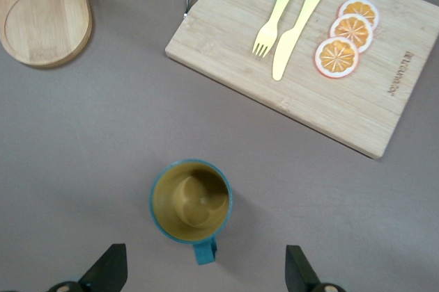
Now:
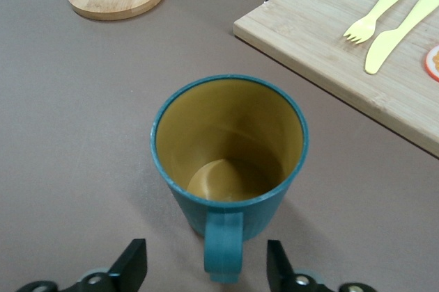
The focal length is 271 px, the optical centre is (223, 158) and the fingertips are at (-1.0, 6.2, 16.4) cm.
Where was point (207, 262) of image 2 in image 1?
[198, 263]
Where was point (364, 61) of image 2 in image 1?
[272, 68]
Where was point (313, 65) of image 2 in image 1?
[235, 82]
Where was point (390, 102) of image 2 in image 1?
[292, 103]
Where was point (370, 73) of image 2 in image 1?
[276, 80]
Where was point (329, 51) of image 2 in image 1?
[245, 64]
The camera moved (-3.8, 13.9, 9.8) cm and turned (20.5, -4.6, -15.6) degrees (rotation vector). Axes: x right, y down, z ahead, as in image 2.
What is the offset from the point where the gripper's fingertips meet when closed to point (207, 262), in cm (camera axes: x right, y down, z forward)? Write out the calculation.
In image 1: (198, 263)
Lens distortion: small
Without the rotation = (198, 263) rotated by (-20.5, 4.6, 15.6) degrees = (168, 385)
Shift in y = 385 - 262 = 123 px
Pixels from centre = 385 - 158 = 227 px
Depth = (focal length · move down - pixels from centre · move ahead) / shift = (271 · 13.9 - 227 · 9.8) / 123 = (3766.9 - 2224.6) / 123 = 1542.3 / 123 = 12.5 cm
Right of the camera = (x - centre x) · depth / focal length = (207 - 223) · 12.5 / 271 = -0.7 cm
Down from the camera = (y - centre y) · depth / focal length = (262 - 158) · 12.5 / 271 = 4.8 cm
From the fingertips = (right, down, depth) - fingertips = (-0.7, 4.8, 12.5) - (-1.0, 6.2, 16.4) = (0.3, -1.4, -3.9) cm
If I closed now, would that point be between the fingertips? maybe
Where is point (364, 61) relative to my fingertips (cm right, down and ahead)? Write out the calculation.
In image 1: (272, 68)
Lens distortion: small
Without the rotation = (272, 68) rotated by (-20.5, 4.6, 15.6) degrees = (301, 185)
Shift in y = 185 - 61 = 124 px
Pixels from centre = 185 - 158 = 27 px
Depth = (focal length · move down - pixels from centre · move ahead) / shift = (271 · 13.9 - 27 · 9.8) / 124 = (3766.9 - 264.6) / 124 = 3502.3 / 124 = 28.2 cm
Right of the camera ≈ 14.9 cm
Down from the camera ≈ -10.3 cm
From the fingertips = (right, down, depth) - fingertips = (14.9, -10.3, 28.2) - (-1.0, 6.2, 16.4) = (15.9, -16.5, 11.8) cm
If I closed now, would that point be between the fingertips? no
